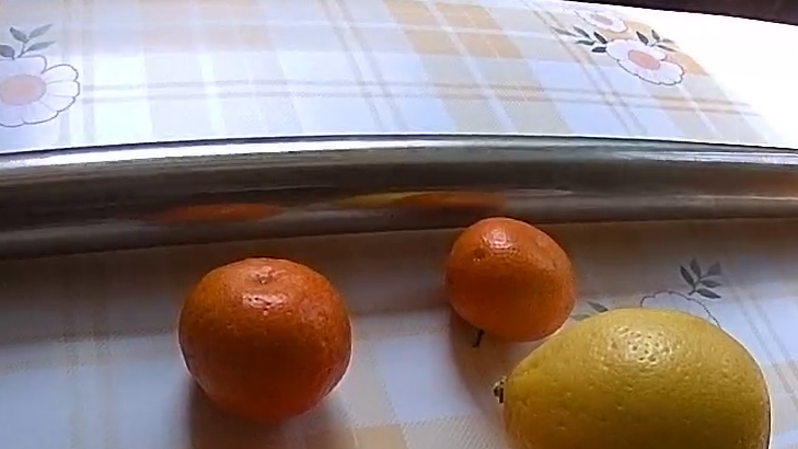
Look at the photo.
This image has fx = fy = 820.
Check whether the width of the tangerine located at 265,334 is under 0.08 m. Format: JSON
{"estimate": true}
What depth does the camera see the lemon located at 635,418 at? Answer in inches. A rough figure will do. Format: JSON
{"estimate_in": 6}
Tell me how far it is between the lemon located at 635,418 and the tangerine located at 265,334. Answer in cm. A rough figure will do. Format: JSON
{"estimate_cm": 8}
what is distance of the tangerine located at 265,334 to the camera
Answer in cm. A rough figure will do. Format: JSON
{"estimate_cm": 17}
